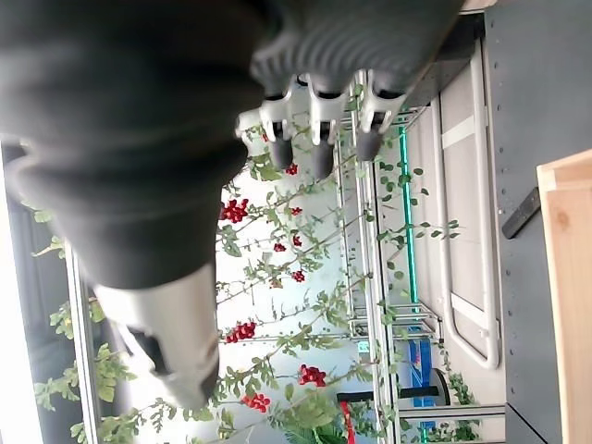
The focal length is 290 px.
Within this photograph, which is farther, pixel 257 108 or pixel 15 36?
pixel 257 108

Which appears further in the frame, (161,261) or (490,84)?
(490,84)

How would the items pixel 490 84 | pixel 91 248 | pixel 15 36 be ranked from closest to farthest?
1. pixel 15 36
2. pixel 91 248
3. pixel 490 84

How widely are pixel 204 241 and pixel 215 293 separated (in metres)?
0.020

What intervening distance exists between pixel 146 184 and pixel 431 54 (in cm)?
8.3

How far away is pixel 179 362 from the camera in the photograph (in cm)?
8.2

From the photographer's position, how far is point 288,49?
0.074m

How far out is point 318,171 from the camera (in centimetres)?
17.7

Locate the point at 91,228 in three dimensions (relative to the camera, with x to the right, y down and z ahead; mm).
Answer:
(-39, -2, 60)

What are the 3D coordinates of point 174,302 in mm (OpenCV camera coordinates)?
(-27, 17, 74)

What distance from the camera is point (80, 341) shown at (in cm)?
101.7

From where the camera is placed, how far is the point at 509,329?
25.09 inches

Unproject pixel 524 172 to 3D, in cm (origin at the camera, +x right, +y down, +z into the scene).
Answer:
(44.1, -11.6, 53.4)

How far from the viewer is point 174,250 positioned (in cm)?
6.7

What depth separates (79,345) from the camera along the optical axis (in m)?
1.017

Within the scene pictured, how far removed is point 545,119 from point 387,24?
1.888ft

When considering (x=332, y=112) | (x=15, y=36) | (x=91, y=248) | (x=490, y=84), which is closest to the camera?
(x=15, y=36)

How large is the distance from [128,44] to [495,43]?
76.6 centimetres

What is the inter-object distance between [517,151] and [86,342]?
133.4 centimetres

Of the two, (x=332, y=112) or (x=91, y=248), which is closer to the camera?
(x=91, y=248)

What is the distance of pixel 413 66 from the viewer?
0.082 m

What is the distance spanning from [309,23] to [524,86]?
63.8 cm

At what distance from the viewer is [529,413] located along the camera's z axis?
0.588m
